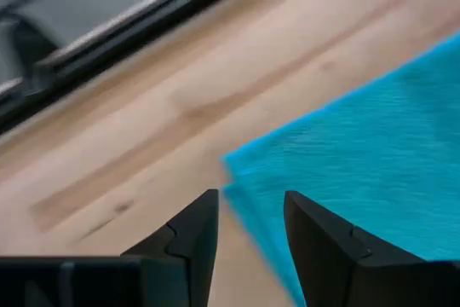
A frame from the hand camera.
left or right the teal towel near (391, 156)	right
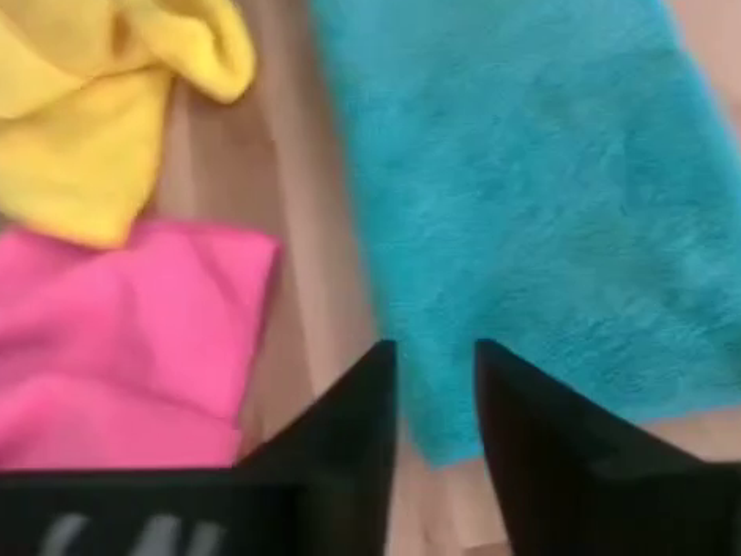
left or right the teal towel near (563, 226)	right
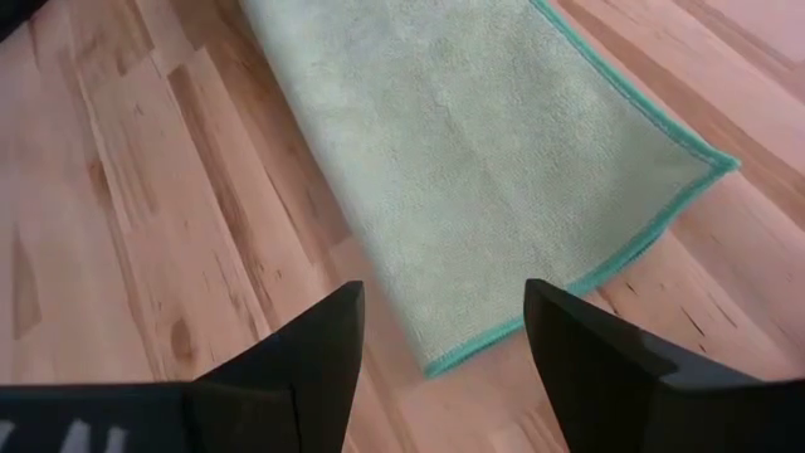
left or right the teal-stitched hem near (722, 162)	right
